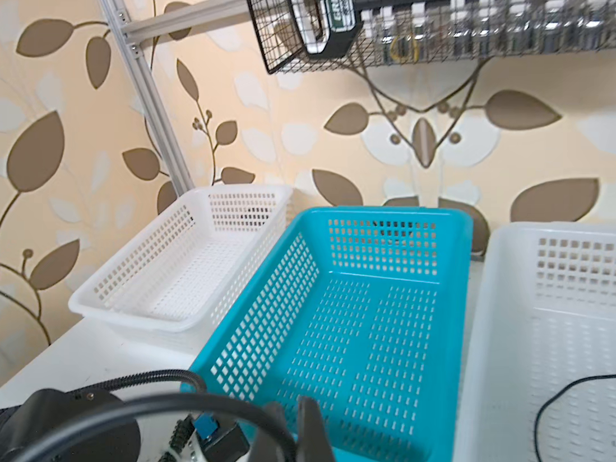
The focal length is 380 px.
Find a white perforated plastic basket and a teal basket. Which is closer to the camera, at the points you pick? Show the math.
White perforated plastic basket: pixel (595, 299), depth ≈ 44.1 cm
Teal basket: pixel (341, 327), depth ≈ 53.5 cm
Comparison: 44.1 < 53.5
Answer: white perforated plastic basket
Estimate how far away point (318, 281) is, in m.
0.617
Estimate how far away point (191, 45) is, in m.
0.731
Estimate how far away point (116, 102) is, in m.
0.814
